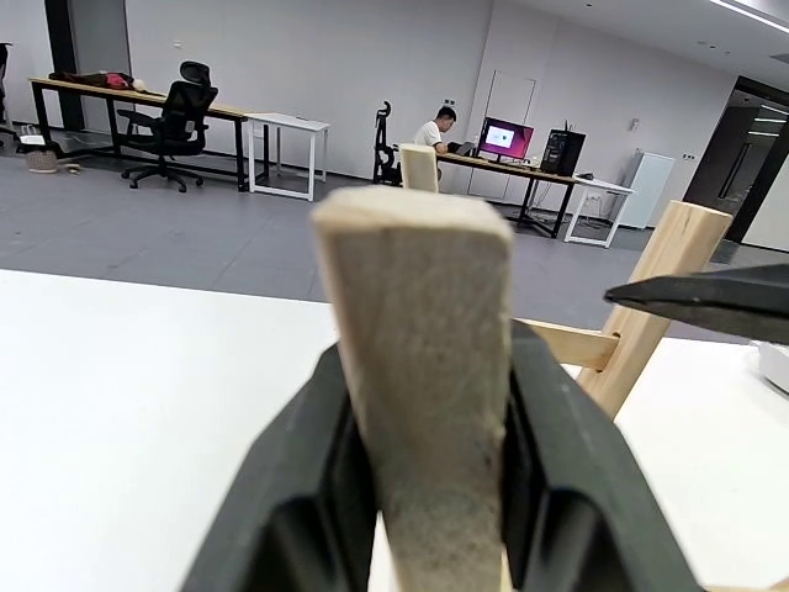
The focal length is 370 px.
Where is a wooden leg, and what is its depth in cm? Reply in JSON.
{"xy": [414, 262], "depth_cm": 5.4}
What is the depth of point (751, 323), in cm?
10.2
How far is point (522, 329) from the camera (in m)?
0.08
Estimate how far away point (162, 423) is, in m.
0.30
